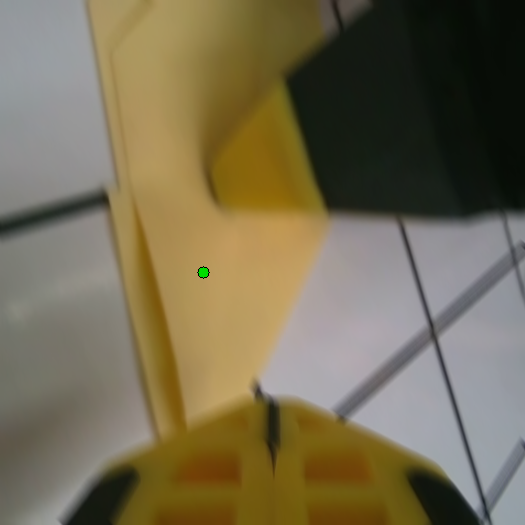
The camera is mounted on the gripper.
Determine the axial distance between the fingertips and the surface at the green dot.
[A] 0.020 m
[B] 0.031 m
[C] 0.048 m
[C]
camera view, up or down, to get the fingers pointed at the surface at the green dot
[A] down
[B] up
[B]
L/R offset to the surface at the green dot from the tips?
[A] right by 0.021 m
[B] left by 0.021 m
[B]
